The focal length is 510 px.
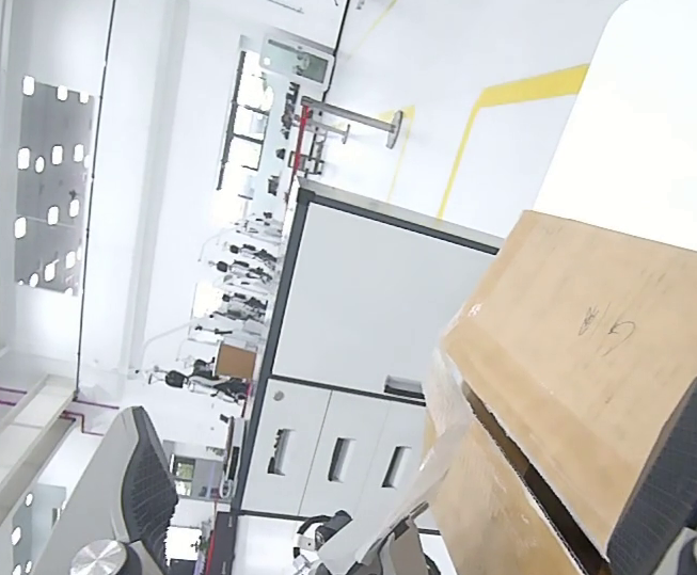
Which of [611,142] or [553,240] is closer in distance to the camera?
[553,240]

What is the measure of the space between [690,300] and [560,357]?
82 mm

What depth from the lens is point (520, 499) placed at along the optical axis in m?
0.269

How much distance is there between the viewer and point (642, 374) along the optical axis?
0.214 meters

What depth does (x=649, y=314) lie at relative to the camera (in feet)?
0.736

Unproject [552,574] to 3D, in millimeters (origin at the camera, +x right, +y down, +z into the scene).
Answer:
(96, 139, 226)

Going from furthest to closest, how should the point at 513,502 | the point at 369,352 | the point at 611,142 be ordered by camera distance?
the point at 369,352 > the point at 611,142 > the point at 513,502

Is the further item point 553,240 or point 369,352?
point 369,352

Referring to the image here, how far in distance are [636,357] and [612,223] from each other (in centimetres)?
37.5

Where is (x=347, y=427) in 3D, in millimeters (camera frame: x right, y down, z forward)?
(-7, 291, 1021)

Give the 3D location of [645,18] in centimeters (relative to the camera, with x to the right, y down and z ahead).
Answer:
(33.6, -30.6, 57.8)

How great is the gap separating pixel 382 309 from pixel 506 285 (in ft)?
2.037

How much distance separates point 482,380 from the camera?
0.339 meters

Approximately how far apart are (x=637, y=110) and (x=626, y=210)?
11.9 cm

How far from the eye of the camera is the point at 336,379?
0.993 meters

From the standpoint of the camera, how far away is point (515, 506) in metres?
0.274

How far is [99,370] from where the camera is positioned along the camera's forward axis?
652.0 centimetres

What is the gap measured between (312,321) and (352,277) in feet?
0.357

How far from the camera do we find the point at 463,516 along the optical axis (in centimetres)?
33.3

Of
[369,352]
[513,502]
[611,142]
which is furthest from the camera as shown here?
[369,352]

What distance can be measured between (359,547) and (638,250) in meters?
0.220

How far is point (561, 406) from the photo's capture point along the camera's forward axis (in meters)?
0.255
